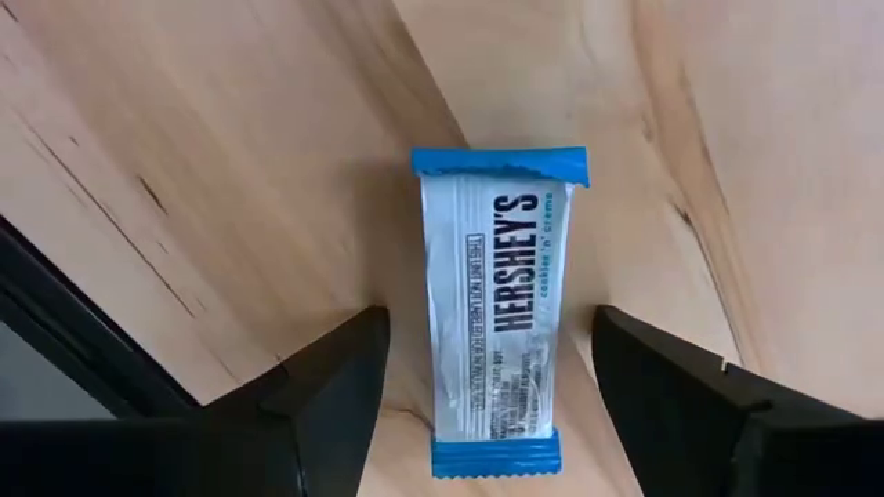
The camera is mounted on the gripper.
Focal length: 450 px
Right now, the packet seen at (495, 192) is 43 millimeters from the gripper tips.
